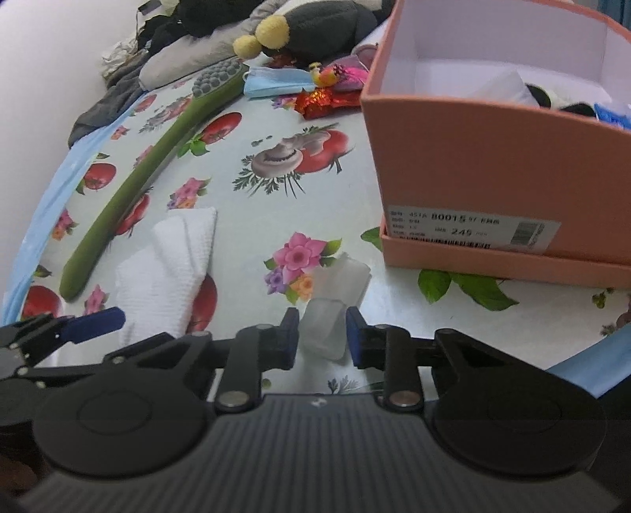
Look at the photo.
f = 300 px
i need the depth for the pink shoebox at <493, 174>
In centimetres, please. Answer in a sentence.
Measured from the camera, the pink shoebox at <493, 174> is 10.3 centimeters away.
So how far away from us is the point at <211, 221> in this picture (centimetres)? Answer in a sentence.
As far as I can tell, the point at <211, 221> is 26.5 centimeters from the camera.
From the camera, how far is the point at <430, 315> (centimetres)? Answer in a sentence.
Measured from the camera, the point at <430, 315> is 16.8 centimeters away.
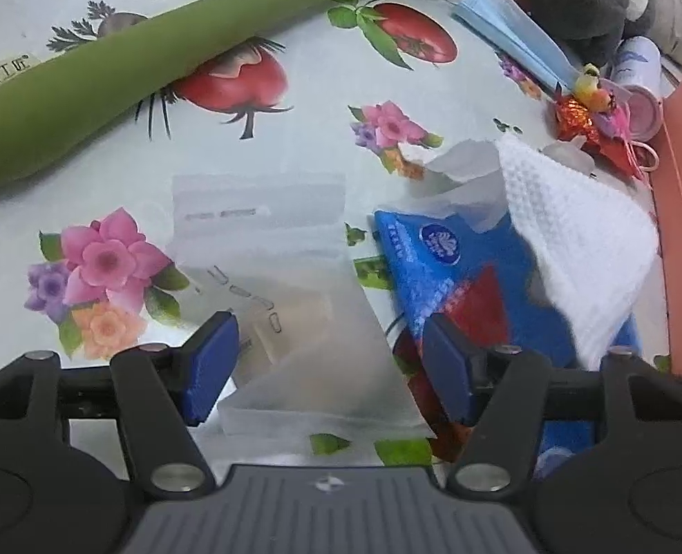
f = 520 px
i need the depth for the point at <364, 414>
In centimetres, please. Answer in a sentence.
Measured from the camera, the point at <364, 414> is 18.0 centimeters away.
So how far away from us is the green brush at <168, 45> in this picture (centimetres)? Answer in a sentence.
As far as I can tell, the green brush at <168, 45> is 20.5 centimeters from the camera.
From the camera, how far is the point at <566, 101> (centimetres)? Answer in a sentence.
Measured from the camera, the point at <566, 101> is 37.1 centimeters away.
